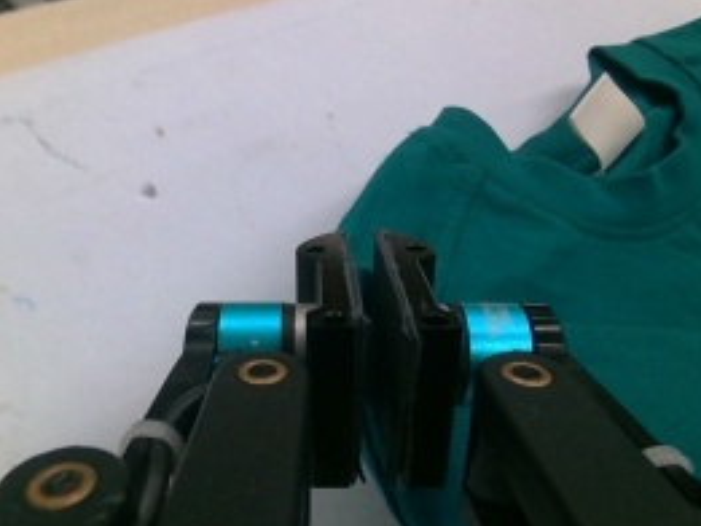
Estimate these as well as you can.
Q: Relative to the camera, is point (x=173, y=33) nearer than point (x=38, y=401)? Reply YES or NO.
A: NO
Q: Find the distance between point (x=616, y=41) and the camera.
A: 0.325 m
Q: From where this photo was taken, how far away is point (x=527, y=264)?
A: 0.197 m
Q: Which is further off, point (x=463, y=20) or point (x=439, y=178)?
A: Point (x=463, y=20)
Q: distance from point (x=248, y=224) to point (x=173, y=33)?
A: 0.125 m
